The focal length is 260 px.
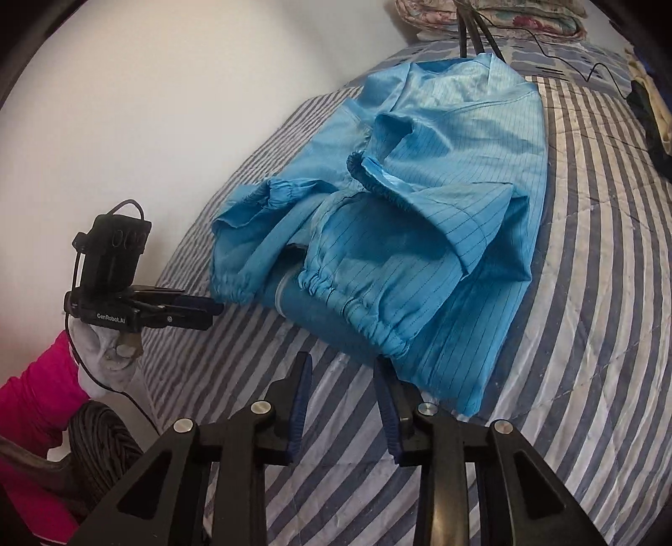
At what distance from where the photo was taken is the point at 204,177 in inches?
18.89

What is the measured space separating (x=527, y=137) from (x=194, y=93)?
0.586 m

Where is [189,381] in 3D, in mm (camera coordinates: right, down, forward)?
(-170, 109, 263)

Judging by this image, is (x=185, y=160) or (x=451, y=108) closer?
(x=451, y=108)

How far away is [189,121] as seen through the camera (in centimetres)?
39.9

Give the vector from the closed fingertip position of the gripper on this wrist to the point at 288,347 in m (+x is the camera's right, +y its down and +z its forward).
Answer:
(-0.038, 0.012, 0.085)

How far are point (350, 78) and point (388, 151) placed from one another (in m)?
0.623

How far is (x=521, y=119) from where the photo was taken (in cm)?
17.7

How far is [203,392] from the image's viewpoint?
0.244 m

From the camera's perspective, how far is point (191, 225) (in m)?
0.503

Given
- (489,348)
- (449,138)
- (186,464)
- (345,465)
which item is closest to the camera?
(186,464)

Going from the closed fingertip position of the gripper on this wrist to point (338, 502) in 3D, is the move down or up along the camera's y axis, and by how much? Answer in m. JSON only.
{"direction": "down", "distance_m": 0.095}

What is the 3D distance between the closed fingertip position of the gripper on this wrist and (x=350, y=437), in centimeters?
5.8

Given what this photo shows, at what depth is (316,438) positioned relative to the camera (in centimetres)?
15.4

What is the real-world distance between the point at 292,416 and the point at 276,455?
0.050ft

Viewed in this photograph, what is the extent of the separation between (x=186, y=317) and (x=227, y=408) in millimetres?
99

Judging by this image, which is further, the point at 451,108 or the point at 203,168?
the point at 203,168

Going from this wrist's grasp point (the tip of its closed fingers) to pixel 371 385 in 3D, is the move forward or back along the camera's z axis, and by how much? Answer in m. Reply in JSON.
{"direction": "forward", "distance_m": 0.024}

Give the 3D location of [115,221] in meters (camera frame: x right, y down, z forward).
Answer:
(-0.190, -0.060, 0.163)

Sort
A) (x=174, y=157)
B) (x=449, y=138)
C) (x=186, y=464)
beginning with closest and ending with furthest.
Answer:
(x=186, y=464) → (x=449, y=138) → (x=174, y=157)

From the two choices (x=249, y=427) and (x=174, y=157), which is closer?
(x=249, y=427)

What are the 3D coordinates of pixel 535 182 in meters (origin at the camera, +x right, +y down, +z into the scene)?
(0.155, -0.082, 0.140)

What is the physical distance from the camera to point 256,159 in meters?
0.475

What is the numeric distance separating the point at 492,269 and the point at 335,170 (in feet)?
0.703

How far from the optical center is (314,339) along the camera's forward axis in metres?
0.201

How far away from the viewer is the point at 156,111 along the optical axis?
13.29 inches

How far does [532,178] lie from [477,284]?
11.3 cm
